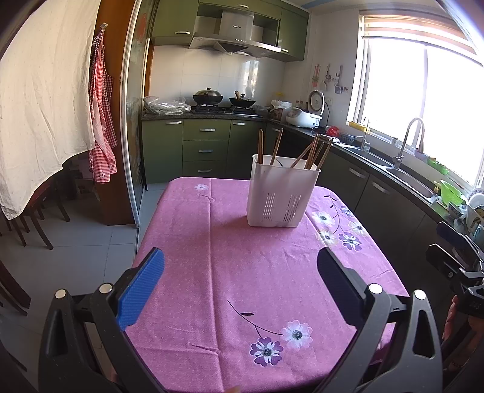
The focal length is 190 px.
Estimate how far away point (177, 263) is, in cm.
31.9
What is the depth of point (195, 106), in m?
1.88
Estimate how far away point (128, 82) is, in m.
0.94
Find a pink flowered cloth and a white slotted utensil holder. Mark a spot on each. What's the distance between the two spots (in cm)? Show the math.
Pink flowered cloth: at (257, 272), depth: about 32.6 cm
White slotted utensil holder: at (280, 196), depth: about 39.6 cm
Difference in the image plane: about 15.1 cm
Depth difference = 39.6 - 32.6 = 7.0 cm
Straight-line distance = sqrt(difference in the image plane^2 + depth difference^2) = sqrt(15.1^2 + 7.0^2) = 16.6 cm
